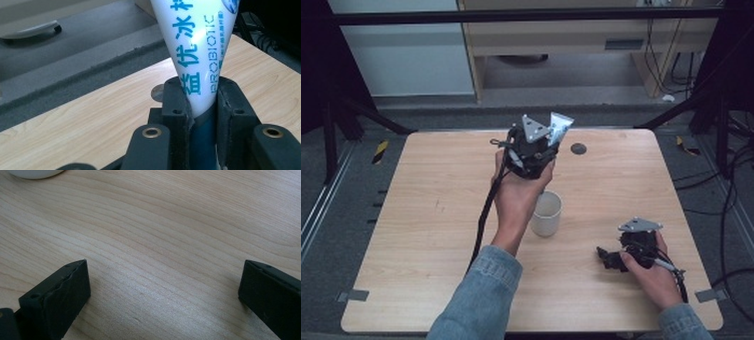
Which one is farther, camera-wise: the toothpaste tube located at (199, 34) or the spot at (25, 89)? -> The spot at (25, 89) lies farther out.
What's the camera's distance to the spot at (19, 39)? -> Close to 1876 mm.
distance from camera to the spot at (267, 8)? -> Estimated at 1298 mm.
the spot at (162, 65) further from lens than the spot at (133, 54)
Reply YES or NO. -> NO
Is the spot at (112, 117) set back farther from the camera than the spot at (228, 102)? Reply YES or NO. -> YES
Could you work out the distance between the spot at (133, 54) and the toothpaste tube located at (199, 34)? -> 1519 mm
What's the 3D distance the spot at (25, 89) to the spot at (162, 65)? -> The distance is about 1212 mm.
